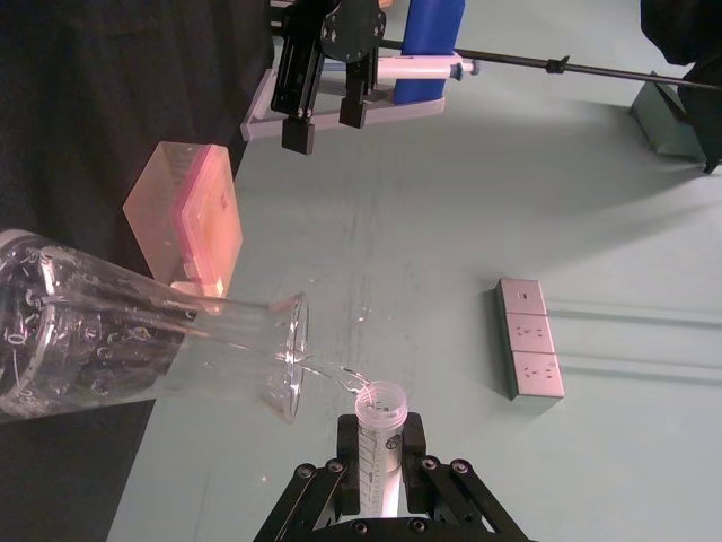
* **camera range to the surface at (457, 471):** 13.1 cm
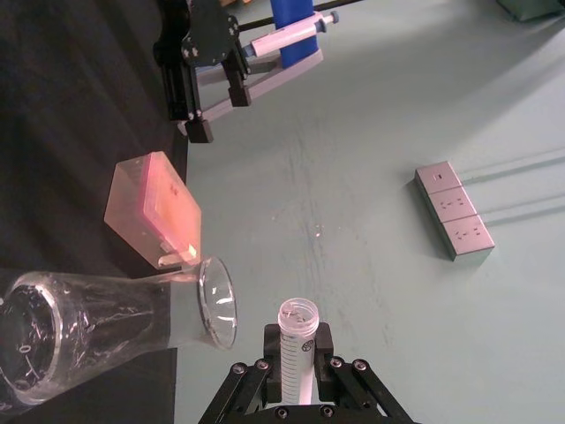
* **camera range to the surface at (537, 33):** 114.7 cm
